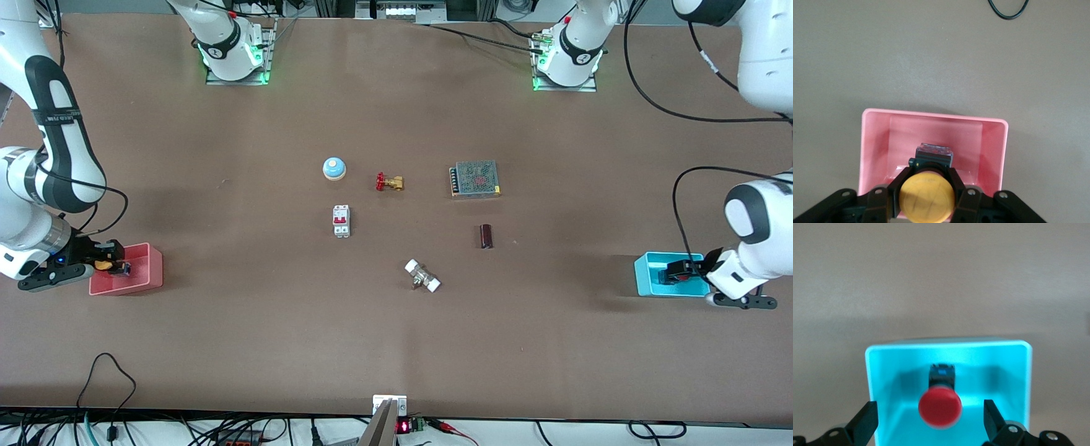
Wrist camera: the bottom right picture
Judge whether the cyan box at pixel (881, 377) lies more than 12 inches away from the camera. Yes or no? No.
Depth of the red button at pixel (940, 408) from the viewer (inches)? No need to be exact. About 6 inches.
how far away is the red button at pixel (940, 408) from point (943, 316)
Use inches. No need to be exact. About 4 inches.
